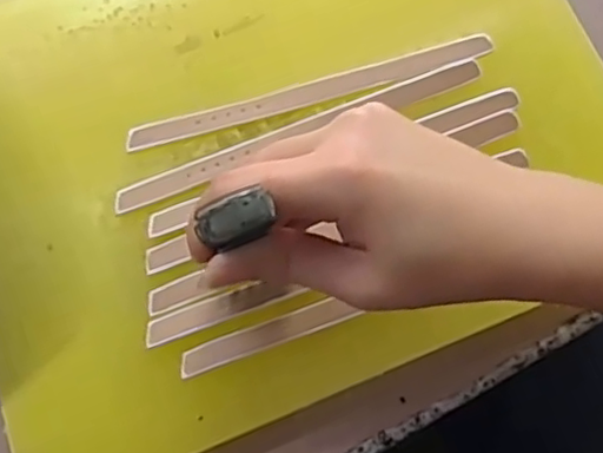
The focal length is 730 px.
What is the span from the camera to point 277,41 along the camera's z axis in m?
0.40

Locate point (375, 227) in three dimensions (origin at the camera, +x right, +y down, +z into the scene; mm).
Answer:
(26, 0, 253)

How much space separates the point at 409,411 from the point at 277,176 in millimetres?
168

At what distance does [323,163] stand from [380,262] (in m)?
0.04

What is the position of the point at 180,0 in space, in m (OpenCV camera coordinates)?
(-0.068, -0.127, 0.409)

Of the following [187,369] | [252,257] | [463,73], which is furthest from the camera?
[463,73]

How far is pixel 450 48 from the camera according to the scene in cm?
38.9

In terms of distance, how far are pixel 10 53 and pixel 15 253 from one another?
11.1cm

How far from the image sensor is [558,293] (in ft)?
0.86

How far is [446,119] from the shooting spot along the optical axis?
38.7cm

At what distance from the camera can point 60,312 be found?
14.55 inches

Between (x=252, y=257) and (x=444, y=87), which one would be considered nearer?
(x=252, y=257)

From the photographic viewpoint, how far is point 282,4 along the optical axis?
407 millimetres

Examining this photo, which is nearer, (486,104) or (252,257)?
(252,257)

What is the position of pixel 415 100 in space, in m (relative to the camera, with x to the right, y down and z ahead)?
(0.062, -0.068, 0.390)

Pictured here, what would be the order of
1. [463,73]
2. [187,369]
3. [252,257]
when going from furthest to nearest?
[463,73] → [187,369] → [252,257]

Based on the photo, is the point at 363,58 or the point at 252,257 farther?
the point at 363,58

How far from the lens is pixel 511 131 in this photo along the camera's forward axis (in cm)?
38.3

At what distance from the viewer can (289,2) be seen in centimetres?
40.7

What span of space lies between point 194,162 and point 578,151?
0.655 ft

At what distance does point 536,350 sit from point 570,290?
11.6 centimetres

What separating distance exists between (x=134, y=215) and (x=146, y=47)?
0.09m

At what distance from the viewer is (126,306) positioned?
0.38 m
